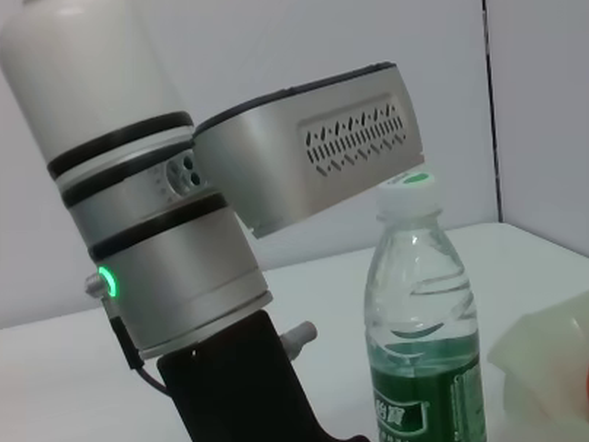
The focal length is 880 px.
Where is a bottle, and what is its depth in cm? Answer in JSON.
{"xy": [420, 312], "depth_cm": 44.0}
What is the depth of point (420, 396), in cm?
44.6
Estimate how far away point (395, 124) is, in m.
0.339
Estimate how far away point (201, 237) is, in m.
0.324
